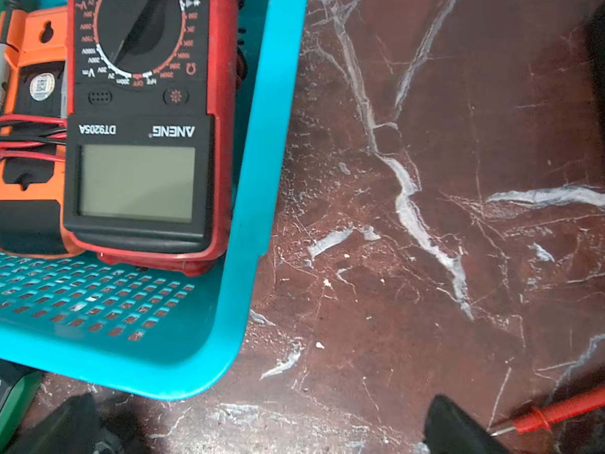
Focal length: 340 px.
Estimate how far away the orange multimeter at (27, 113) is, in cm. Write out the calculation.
Actual span ≈ 16.6 cm
Opposite edges: (20, 11), (37, 257)
Apparent span = √((37 - 20)² + (257 - 11)²) = 247 px
Distance = focal length × actual span / apparent span = 340 × 16.6 / 247 = 22.9 cm
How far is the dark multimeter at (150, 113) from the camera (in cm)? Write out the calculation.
Actual span ≈ 8.4 cm
Opposite edges: (69, 112), (233, 115)
Apparent span = √((233 - 69)² + (115 - 112)²) = 164 px
Distance = focal length × actual span / apparent span = 340 × 8.4 / 164 = 17.4 cm
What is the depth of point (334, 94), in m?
0.250
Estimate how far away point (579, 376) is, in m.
0.211
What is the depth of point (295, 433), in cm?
23.4
